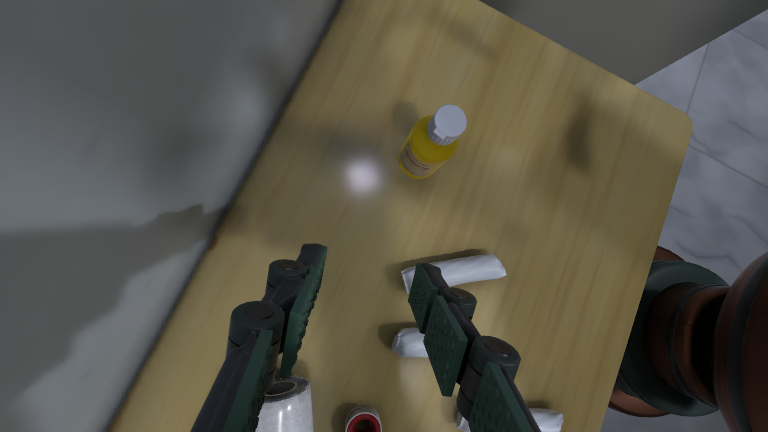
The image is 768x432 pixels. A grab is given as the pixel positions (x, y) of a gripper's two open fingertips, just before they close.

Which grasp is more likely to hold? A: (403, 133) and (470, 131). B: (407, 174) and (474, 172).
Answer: A

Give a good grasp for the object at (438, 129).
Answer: [[409, 116], [460, 160]]

